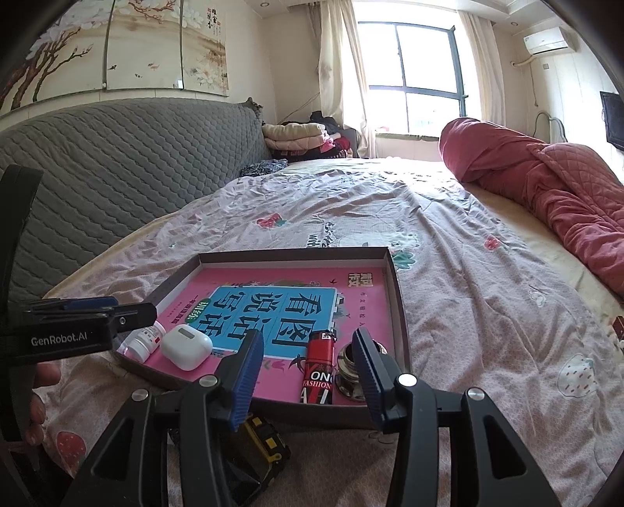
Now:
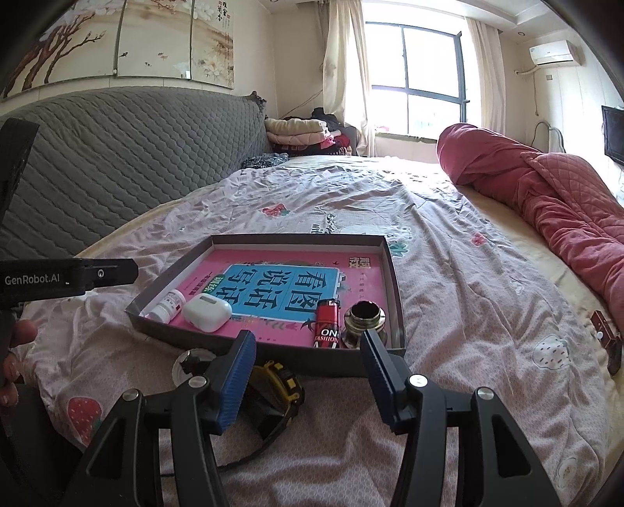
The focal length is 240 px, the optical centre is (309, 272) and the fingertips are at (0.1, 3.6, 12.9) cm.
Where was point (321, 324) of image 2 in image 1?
[311, 364]
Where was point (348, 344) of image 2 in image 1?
[343, 389]
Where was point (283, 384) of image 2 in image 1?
[262, 444]
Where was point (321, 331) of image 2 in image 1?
[311, 374]
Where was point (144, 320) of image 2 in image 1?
[122, 356]
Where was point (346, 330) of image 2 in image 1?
[341, 374]
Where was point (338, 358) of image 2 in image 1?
[330, 410]
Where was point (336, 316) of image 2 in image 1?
[330, 354]
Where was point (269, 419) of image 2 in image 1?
[244, 486]
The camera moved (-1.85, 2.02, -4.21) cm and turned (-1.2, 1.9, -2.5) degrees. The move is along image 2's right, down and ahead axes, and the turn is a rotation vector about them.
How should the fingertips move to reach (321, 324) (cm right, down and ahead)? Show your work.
Match in image 1: (311, 364)
Lens distortion: too large to triangulate
Depth ≈ 22.5 cm
Right of the camera = (x - centre x) · depth / focal length = (321 - 309) · 22.5 / 240 = 1.1 cm
Down from the camera = (y - centre y) · depth / focal length = (324 - 272) · 22.5 / 240 = 4.9 cm
From the fingertips = (right, down, depth) - fingertips = (1.1, 4.9, 22.5) - (0.1, 3.6, 12.9) = (1.0, 1.3, 9.6) cm
If I closed now, would that point be between the fingertips? no
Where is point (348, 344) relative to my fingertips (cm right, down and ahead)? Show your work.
Match in image 1: (343, 389)
Lens distortion: too large to triangulate
Depth ≈ 20.6 cm
Right of the camera ≈ 3.5 cm
Down from the camera ≈ 6.4 cm
From the fingertips = (right, down, depth) - fingertips = (3.5, 6.4, 20.6) - (0.1, 3.6, 12.9) = (3.4, 2.8, 7.7) cm
If I closed now, would that point be between the fingertips? no
